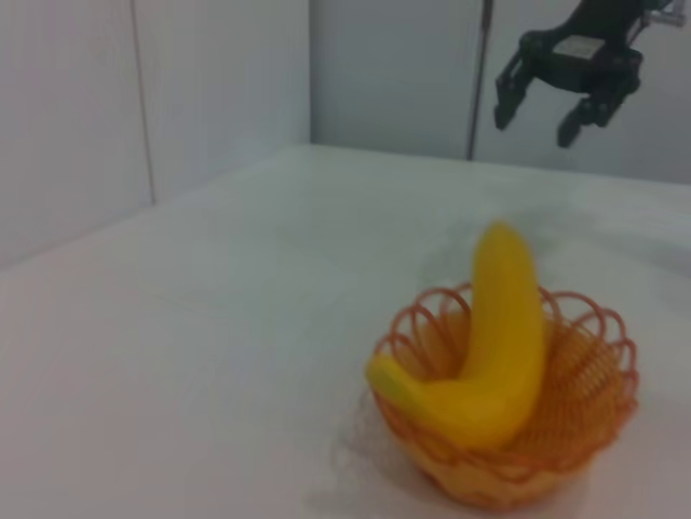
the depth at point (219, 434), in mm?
about 341mm
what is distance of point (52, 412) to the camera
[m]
about 0.360m
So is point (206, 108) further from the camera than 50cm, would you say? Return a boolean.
true
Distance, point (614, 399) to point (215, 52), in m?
about 0.573m
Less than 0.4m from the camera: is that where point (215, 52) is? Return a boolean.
false
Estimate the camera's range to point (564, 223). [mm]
about 634mm
